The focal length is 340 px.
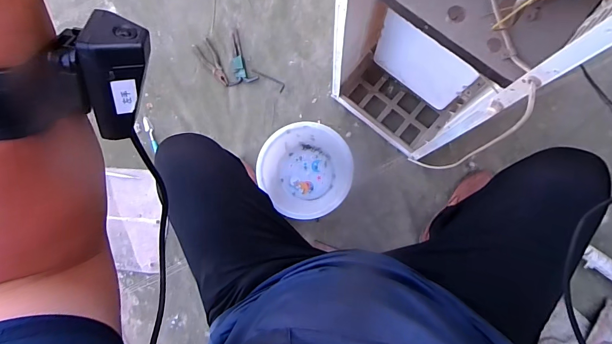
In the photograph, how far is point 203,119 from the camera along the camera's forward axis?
1.033 m

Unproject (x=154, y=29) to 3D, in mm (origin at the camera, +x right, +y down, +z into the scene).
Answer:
(-481, -451, 1079)

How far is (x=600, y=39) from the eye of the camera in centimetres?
28.7

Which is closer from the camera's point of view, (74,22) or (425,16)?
(425,16)

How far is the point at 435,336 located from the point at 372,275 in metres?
0.114

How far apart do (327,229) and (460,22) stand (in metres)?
0.638

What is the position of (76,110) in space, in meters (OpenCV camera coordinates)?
(-0.136, -0.036, 0.201)

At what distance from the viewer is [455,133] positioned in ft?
2.015

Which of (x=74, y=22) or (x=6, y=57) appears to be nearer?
(x=6, y=57)

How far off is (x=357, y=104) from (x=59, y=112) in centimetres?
82.6

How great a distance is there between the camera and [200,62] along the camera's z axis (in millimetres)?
1045

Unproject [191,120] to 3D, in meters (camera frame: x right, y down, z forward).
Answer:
(-0.349, -0.156, 1.036)

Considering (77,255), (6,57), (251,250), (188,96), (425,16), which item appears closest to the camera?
(6,57)

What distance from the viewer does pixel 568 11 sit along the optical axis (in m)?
0.341

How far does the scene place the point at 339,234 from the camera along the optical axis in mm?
945

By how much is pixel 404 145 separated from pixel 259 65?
19.16 inches

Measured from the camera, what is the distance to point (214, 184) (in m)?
0.523

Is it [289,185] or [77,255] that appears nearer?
[77,255]

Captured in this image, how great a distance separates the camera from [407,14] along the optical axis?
0.439m

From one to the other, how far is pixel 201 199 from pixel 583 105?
39.82 inches

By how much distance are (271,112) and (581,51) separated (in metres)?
0.787

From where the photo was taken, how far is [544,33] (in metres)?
0.366

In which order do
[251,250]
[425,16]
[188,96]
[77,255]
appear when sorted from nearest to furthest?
1. [77,255]
2. [425,16]
3. [251,250]
4. [188,96]
